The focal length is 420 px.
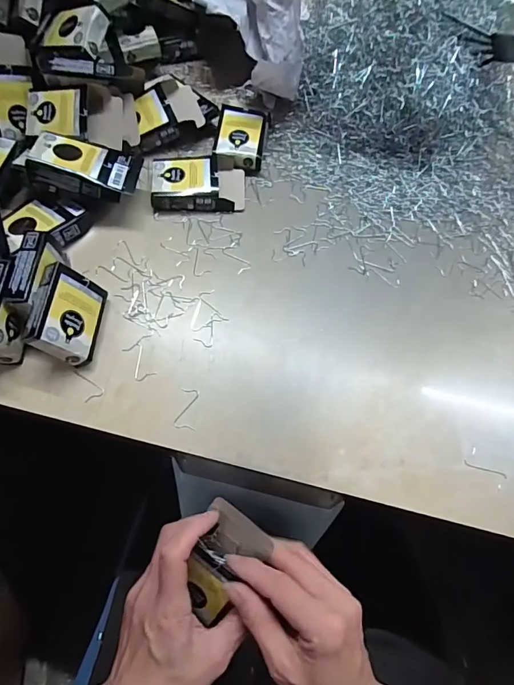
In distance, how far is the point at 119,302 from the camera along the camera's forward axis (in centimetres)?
40.2

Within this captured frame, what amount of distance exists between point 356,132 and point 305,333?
0.261m

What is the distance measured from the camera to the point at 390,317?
415mm

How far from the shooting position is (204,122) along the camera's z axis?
1.554 ft

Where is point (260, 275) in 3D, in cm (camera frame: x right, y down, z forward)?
(0.3, -6.8, 42.4)

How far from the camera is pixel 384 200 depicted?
0.469 meters

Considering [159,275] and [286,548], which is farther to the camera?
[159,275]

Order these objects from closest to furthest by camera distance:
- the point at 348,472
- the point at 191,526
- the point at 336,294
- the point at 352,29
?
the point at 191,526
the point at 348,472
the point at 336,294
the point at 352,29

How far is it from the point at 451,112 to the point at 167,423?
440 mm

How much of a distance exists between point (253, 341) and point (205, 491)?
0.465 ft

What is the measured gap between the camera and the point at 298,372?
383 millimetres

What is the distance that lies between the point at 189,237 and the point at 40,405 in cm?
21.6

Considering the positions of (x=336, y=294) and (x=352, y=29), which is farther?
(x=352, y=29)

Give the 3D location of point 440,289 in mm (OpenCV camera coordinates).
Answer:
(188, -54, 429)

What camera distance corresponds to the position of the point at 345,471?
13.72 inches

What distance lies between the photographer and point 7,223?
1.332 feet

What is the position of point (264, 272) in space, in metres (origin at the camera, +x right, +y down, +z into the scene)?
(0.008, -0.071, 0.425)

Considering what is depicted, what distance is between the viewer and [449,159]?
1.583 ft

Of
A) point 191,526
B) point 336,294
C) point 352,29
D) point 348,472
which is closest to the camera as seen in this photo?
point 191,526

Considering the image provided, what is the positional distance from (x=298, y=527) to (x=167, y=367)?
180 millimetres

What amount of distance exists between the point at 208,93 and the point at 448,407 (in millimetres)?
466

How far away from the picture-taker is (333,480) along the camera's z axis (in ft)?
1.131

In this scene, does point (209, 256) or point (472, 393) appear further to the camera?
point (209, 256)
